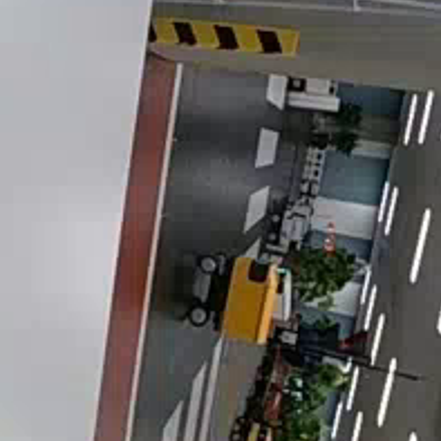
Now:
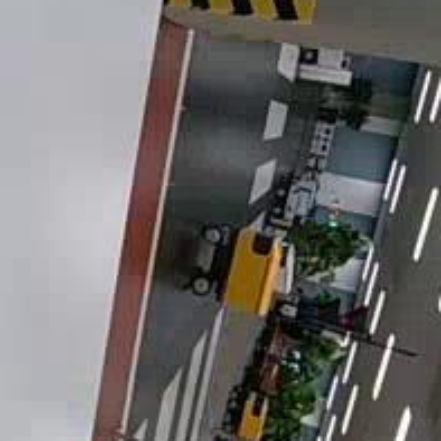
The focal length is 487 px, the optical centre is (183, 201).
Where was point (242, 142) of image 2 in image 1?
[234, 170]
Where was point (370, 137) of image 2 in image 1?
[361, 161]
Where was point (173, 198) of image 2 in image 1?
[167, 228]
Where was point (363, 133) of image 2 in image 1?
[354, 157]
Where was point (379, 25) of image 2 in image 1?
[361, 56]
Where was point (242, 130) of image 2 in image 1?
[234, 159]
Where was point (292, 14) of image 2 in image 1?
[276, 47]
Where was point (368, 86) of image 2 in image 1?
[356, 110]
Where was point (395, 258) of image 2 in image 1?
[392, 280]
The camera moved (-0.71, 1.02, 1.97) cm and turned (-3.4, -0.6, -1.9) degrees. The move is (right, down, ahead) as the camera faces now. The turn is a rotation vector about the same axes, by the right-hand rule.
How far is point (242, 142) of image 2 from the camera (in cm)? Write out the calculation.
Same point in image 1: (234, 170)
Lens distortion: small
Corrected for the turn = (234, 170) rotated by (3.4, 0.6, 1.9) degrees = (241, 143)
Parallax in x = 241 - 242 = -1 px, too small to triangulate
Depth ≈ 556.5 cm
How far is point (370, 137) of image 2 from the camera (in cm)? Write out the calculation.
Same point in image 1: (361, 161)
Lens distortion: small
Corrected for the turn = (361, 161) rotated by (3.4, 0.6, 1.9) degrees = (370, 138)
Parallax in y = 138 - 137 = 1 px, too small to triangulate
Depth ≈ 1401.9 cm
